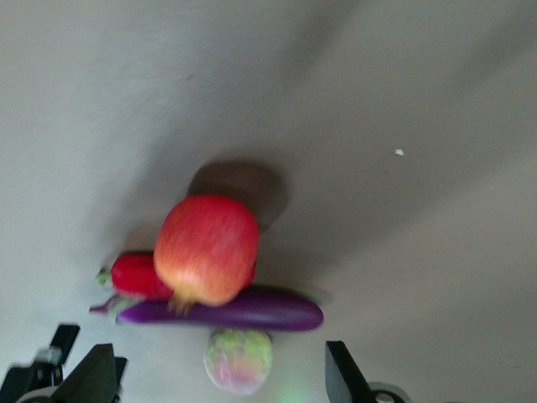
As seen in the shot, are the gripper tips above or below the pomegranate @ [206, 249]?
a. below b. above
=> a.
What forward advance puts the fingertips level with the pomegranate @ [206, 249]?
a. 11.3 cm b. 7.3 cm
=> b.
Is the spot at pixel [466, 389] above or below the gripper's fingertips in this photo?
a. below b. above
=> a.
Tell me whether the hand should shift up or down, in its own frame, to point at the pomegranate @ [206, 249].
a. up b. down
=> a.
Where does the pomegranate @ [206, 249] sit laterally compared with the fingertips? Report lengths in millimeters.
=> Left: 13 mm.
